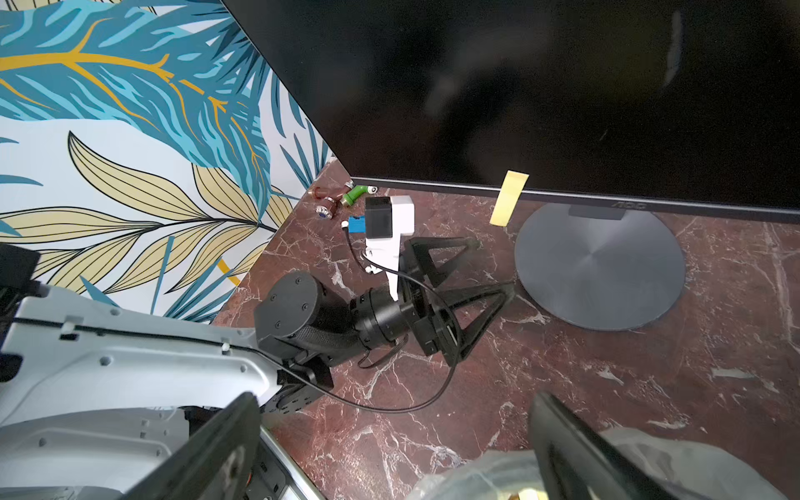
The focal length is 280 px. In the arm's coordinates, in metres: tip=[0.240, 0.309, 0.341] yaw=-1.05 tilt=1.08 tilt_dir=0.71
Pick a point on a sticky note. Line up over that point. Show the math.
Sticky note: at (515, 181)
Going straight down, the gripper lands at: (479, 436)
Error right in the picture: about 0.082 m
Error up in the picture: about 0.193 m
Picture right, in the arm's axes = (cos(yaw), sin(yaw)) = (cos(-1.05), sin(-1.05)) = (0.498, -0.867)
Picture up, in the arm's axes = (-sin(yaw), cos(yaw)) = (0.867, 0.498)
Move = error right * picture right + error up * picture up = 0.082 * (0.498, -0.867) + 0.193 * (0.867, 0.498) = (0.208, 0.025) m
Target = tip + move = (0.240, 0.309) + (0.208, 0.025) = (0.448, 0.334) m
Length of the move = sqrt(0.208^2 + 0.025^2) = 0.209 m
Lined up already (within 0.02 m)? 0.209 >= 0.02, so no
